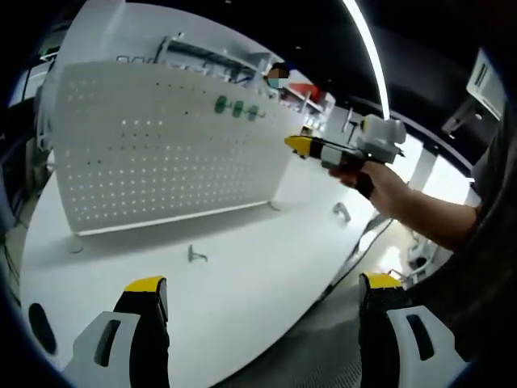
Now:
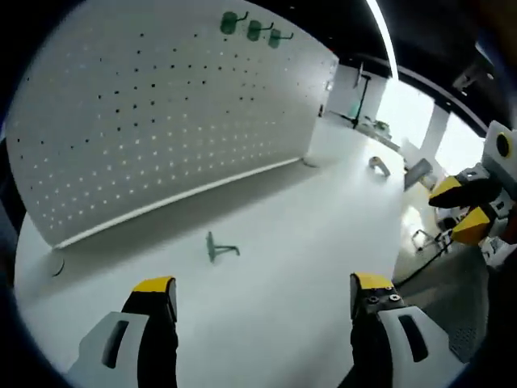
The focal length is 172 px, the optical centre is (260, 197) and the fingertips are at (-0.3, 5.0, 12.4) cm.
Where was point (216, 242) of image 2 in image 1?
[194, 251]
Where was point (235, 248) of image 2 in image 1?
[205, 257]
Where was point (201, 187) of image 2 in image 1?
[189, 215]
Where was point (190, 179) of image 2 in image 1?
[182, 208]
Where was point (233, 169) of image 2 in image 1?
[214, 204]
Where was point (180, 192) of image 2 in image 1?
[174, 216]
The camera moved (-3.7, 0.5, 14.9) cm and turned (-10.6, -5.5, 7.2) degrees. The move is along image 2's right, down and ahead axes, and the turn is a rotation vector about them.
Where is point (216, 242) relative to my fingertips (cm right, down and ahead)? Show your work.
Same point in image 1: (194, 251)
Lens distortion: too large to triangulate
Estimated depth ≈ 24.2 cm
Right of the camera ≈ -6.5 cm
Down from the camera ≈ 6.5 cm
Offset = (right, down, depth) - fingertips = (-6.5, 6.5, 24.2) - (-0.3, 5.0, 12.4) = (-6.2, 1.5, 11.8) cm
Is that point where the fingertips would close? no
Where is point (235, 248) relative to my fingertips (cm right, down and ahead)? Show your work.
Same point in image 1: (205, 257)
Lens distortion: too large to triangulate
Estimated depth ≈ 23.8 cm
Right of the camera ≈ -3.7 cm
Down from the camera ≈ 7.3 cm
Offset = (right, down, depth) - fingertips = (-3.7, 7.3, 23.8) - (-0.3, 5.0, 12.4) = (-3.4, 2.3, 11.4) cm
Is that point where the fingertips would close? no
